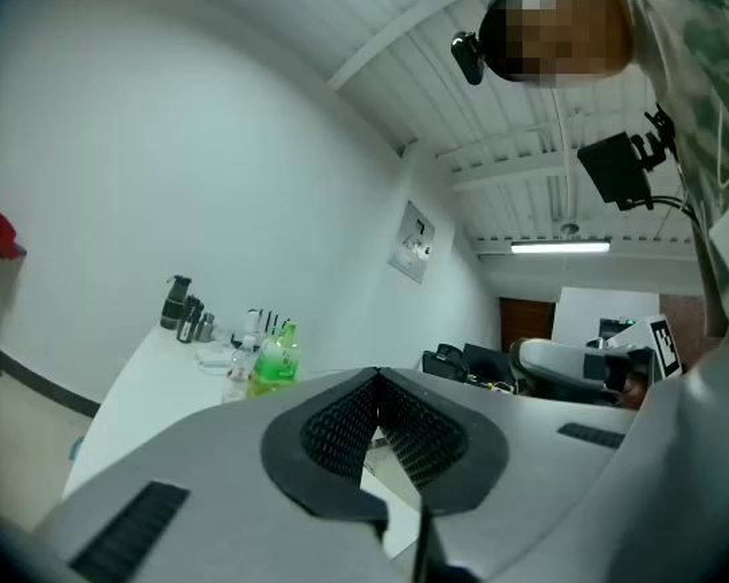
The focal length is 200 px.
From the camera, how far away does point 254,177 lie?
3.378ft

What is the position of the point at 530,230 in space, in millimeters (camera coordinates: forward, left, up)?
(2360, -2438, 853)

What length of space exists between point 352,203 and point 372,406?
1572 millimetres

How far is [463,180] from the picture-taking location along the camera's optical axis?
1920 mm

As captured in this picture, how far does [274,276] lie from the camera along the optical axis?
46.84 inches

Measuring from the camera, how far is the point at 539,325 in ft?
11.845

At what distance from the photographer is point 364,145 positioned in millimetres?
1500

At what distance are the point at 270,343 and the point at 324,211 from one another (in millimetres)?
1081

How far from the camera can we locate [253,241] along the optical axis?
3.569ft

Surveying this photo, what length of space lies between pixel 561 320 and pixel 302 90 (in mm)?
5598

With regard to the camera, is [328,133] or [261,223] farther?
[328,133]

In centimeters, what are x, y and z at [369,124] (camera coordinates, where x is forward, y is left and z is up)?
(152.2, -3.3, 154.2)

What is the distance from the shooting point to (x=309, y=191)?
125.8 centimetres

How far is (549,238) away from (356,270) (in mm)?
3009

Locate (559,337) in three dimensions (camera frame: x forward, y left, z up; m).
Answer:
(3.271, -4.105, -1.097)

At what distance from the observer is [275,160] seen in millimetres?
1084

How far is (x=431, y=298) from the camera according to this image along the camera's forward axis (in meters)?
1.884

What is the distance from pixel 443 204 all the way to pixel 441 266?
68.4cm

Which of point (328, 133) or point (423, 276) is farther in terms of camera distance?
point (423, 276)

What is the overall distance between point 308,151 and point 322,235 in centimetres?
61.8

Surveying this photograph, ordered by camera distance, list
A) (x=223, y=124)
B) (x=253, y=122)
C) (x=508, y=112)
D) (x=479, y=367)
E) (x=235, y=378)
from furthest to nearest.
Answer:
(x=479, y=367) > (x=508, y=112) > (x=253, y=122) > (x=223, y=124) > (x=235, y=378)

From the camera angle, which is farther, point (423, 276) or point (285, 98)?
point (423, 276)

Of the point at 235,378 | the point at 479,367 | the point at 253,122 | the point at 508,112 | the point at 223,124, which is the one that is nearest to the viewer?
the point at 235,378
